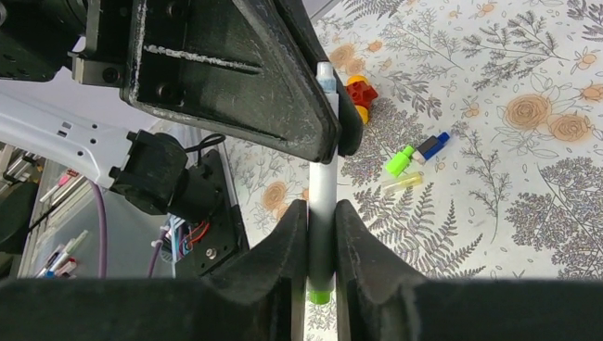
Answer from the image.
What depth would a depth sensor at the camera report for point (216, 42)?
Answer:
0.146 m
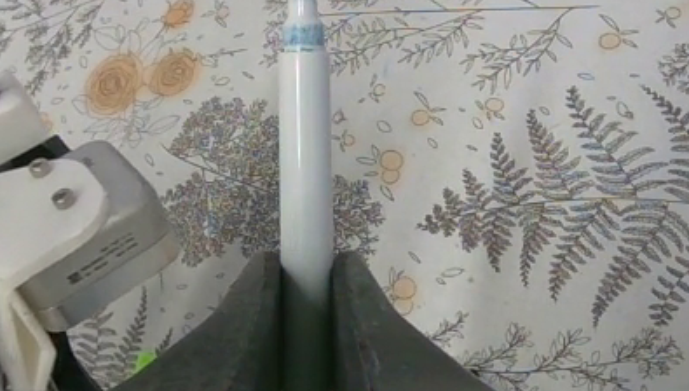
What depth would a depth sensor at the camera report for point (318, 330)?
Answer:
0.131 m
